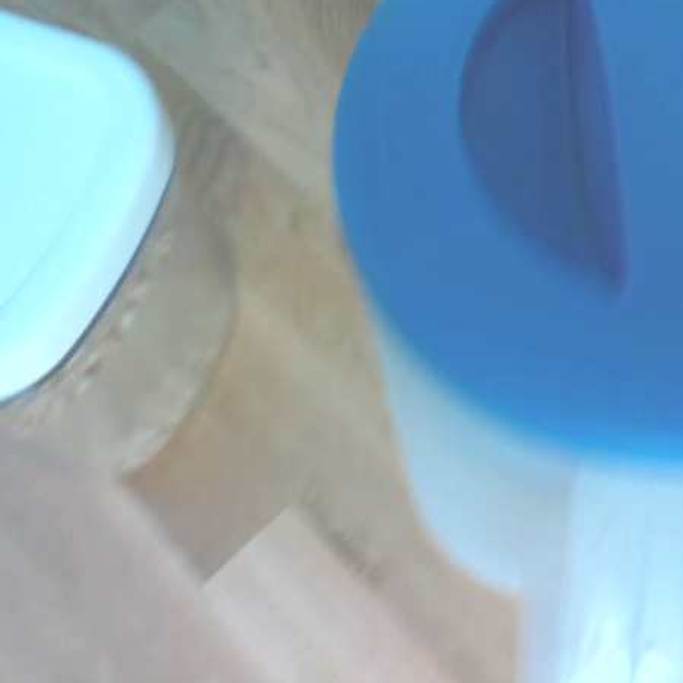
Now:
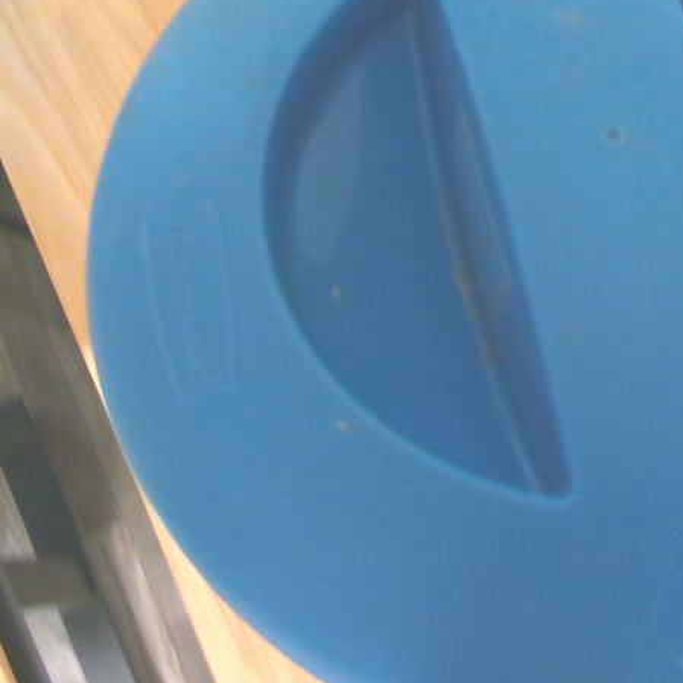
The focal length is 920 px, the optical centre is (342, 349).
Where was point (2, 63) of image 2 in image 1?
out of view
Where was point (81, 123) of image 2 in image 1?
out of view
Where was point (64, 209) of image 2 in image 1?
out of view
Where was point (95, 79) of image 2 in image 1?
out of view
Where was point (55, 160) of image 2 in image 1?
out of view
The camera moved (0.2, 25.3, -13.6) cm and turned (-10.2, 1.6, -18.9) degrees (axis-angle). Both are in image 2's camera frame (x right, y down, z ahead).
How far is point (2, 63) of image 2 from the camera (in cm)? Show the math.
Match in image 1: out of view, so can't triangulate
Estimated depth: about 48.6 cm
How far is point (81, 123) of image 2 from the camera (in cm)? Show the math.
Match in image 1: out of view, so can't triangulate
Estimated depth: about 48.0 cm
